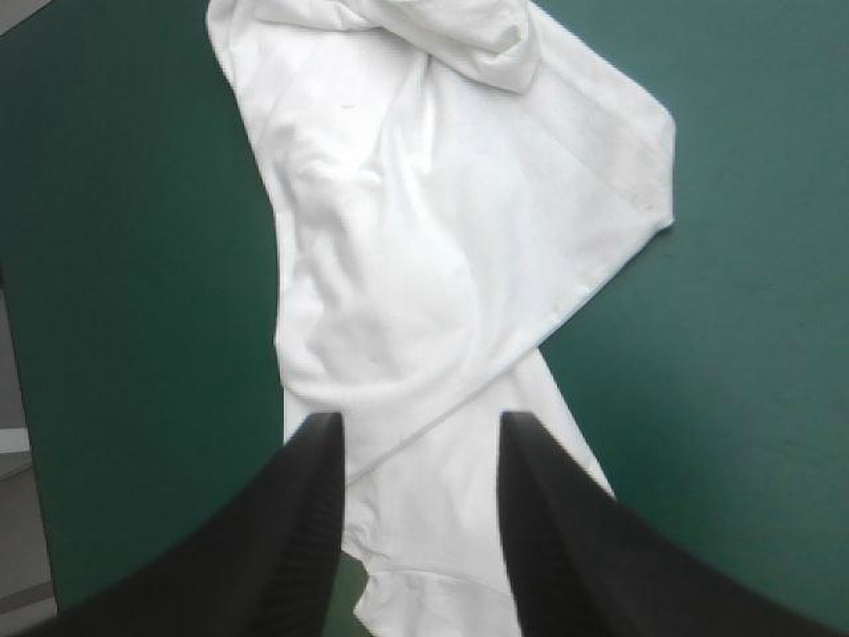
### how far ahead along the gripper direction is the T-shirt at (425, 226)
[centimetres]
28.2

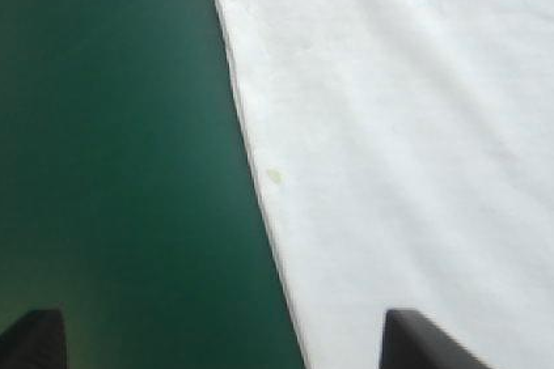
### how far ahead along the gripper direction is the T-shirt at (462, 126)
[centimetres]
11.4

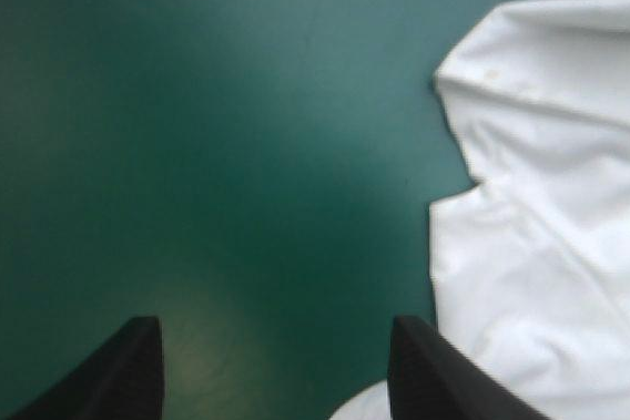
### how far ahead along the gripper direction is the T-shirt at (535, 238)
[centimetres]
13.2

